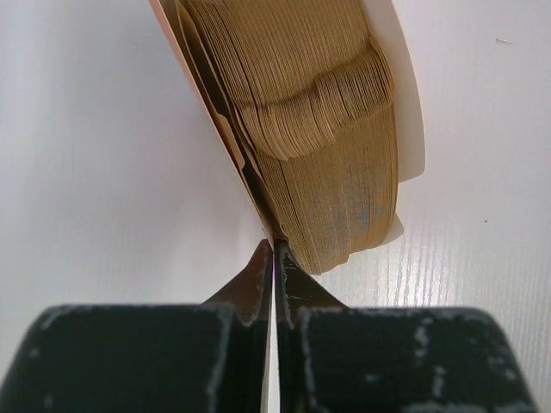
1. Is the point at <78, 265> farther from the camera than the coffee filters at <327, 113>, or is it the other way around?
the point at <78, 265>
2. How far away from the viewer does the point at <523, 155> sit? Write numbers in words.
twenty-one centimetres
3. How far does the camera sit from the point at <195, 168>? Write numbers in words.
twenty-one centimetres
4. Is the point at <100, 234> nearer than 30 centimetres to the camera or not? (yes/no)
yes
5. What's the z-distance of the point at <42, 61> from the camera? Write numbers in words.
twenty-one centimetres
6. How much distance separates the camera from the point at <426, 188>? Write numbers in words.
twenty-one centimetres
